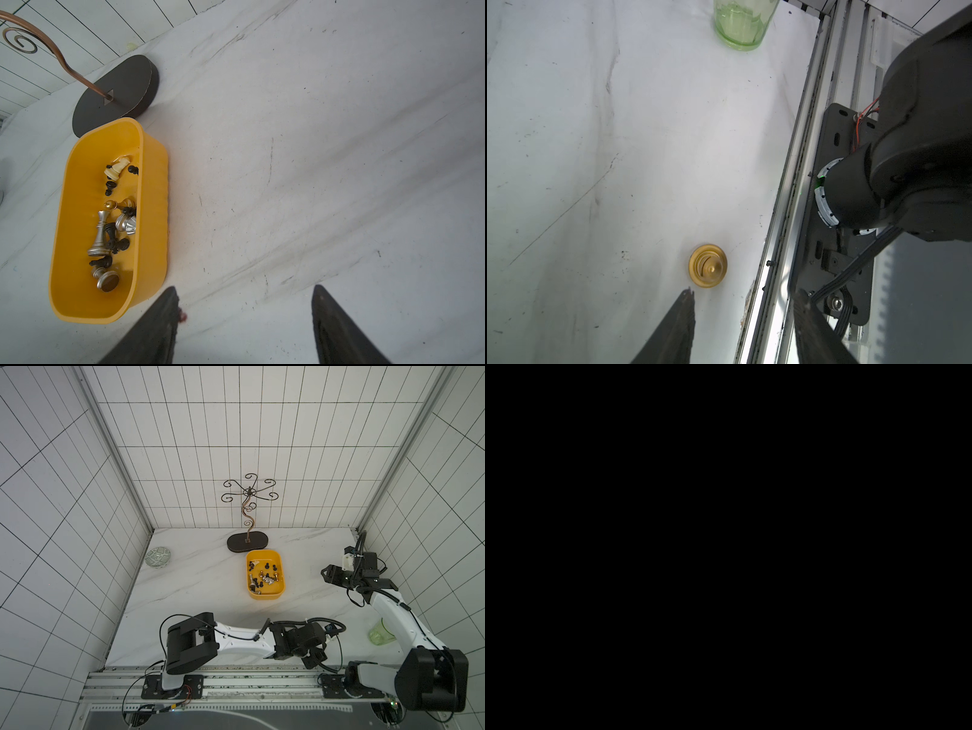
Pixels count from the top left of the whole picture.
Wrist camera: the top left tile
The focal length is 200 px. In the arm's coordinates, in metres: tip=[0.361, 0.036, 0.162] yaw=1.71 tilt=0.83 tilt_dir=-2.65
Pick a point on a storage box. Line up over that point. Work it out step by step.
Storage box: at (152, 220)
Where the gripper would land: (291, 271)
Gap right in the image ≈ -0.166 m
Gap up in the image ≈ 0.054 m
Image right, in the arm's axes = (cos(yaw), sin(yaw)) = (cos(1.71), sin(1.71)) = (-0.139, 0.990)
Image up, in the arm's axes = (-sin(yaw), cos(yaw)) = (-0.990, -0.139)
Move = gap right · image right + gap up · image up = -0.166 · (-0.139, 0.990) + 0.054 · (-0.990, -0.139) = (-0.030, -0.172) m
New position = tip + move = (0.361, 0.036) + (-0.030, -0.172) = (0.331, -0.136) m
Distance to move = √((-0.030)² + (-0.172)²) = 0.175 m
Lined up before moving (within 0.02 m)? 0.175 ≥ 0.02, so no
